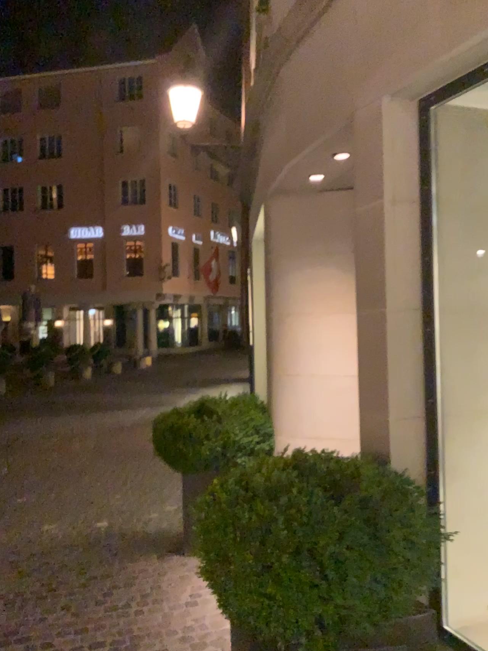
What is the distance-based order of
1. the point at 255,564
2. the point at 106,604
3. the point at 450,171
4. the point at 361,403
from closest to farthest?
the point at 255,564, the point at 361,403, the point at 450,171, the point at 106,604

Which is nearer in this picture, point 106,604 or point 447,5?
point 447,5

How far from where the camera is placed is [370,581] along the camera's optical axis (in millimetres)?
2115

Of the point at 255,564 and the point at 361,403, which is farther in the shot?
the point at 361,403

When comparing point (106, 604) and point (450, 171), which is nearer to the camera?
point (450, 171)

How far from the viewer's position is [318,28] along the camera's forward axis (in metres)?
3.08

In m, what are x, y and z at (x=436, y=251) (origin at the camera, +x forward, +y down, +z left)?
(2.73, -0.33, -0.85)

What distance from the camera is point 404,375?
8.71ft

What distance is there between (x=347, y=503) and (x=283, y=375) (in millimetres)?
2457

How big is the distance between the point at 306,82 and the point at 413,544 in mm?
2339

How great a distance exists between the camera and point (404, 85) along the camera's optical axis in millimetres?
2434

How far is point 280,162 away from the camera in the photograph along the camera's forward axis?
12.4 feet

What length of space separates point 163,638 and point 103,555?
133 cm

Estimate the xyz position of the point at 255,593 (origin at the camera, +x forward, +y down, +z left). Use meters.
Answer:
(2.09, 0.89, -0.04)

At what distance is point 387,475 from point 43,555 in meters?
3.23

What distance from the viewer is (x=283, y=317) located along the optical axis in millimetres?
4603

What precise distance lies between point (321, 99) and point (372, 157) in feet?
2.08

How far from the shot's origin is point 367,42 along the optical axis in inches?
103

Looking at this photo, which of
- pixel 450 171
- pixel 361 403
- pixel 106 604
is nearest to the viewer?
pixel 361 403

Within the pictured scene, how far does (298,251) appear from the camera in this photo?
4.57 metres

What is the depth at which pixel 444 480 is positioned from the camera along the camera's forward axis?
110 inches

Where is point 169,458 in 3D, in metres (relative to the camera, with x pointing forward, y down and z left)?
(4.64, 0.99, 0.56)

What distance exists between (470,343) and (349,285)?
1760 mm
